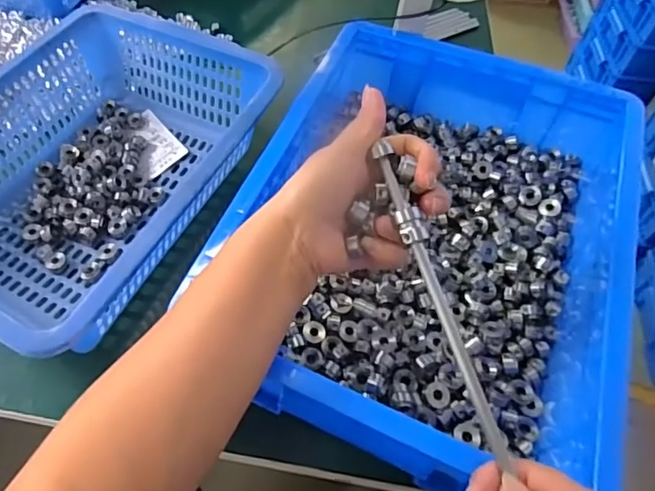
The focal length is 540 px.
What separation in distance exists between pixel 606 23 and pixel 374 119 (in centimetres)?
174.1

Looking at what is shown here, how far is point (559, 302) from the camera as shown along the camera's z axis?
516 millimetres

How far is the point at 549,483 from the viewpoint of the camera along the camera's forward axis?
1.059ft

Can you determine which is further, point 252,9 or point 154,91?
point 252,9

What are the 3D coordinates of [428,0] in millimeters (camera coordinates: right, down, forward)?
(105, -262, 565)

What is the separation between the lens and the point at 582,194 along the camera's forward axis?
1.943 ft

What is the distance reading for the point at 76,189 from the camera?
0.54 meters

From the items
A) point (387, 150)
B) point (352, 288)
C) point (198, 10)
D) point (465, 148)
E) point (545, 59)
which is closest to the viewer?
point (387, 150)

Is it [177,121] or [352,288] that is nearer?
[352,288]

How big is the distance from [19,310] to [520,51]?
2491 millimetres

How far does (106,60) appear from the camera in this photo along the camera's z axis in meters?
0.60

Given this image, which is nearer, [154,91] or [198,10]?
[154,91]

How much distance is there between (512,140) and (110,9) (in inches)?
18.70

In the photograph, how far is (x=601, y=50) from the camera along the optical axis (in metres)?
1.77

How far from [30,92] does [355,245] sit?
40.5 centimetres

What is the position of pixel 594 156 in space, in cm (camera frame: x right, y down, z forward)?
(28.2, -10.0, 61.8)

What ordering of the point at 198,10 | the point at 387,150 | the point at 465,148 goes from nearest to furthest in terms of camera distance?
the point at 387,150
the point at 465,148
the point at 198,10

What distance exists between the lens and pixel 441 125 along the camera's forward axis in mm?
625

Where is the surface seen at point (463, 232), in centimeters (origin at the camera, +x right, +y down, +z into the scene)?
(12.9, -1.6, 55.2)

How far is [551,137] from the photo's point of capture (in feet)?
2.06

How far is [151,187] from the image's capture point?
0.57 metres

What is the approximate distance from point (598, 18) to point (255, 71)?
1.67 m

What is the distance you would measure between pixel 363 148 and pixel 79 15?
0.40 meters
